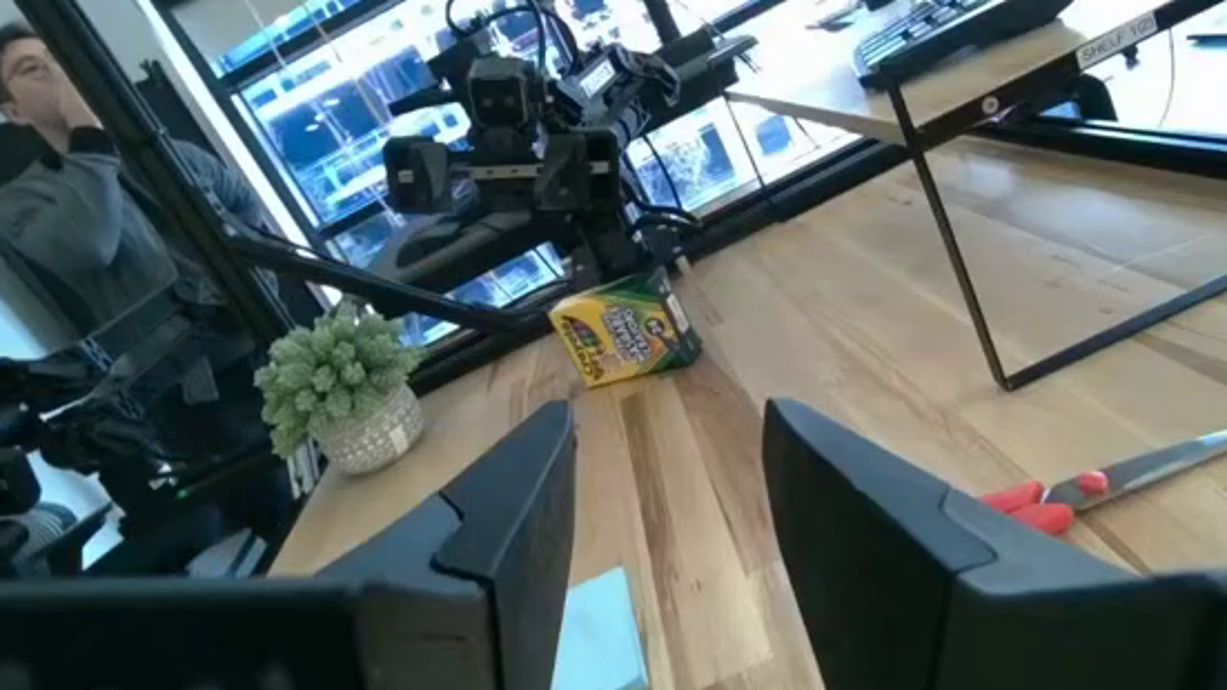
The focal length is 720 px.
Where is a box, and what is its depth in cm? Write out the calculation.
Location: (622, 323)
Edge pixels: (610, 285), (640, 374)
Size in the image = √((640 - 610)² + (374 - 285)²) = 94 px
Real size ≈ 7.5 cm
Depth = focal length × real size / size in the image = 720 × 7.5 / 94 = 57.4 cm
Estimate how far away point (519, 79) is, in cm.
58.2
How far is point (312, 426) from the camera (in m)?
0.60
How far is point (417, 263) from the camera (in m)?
0.74
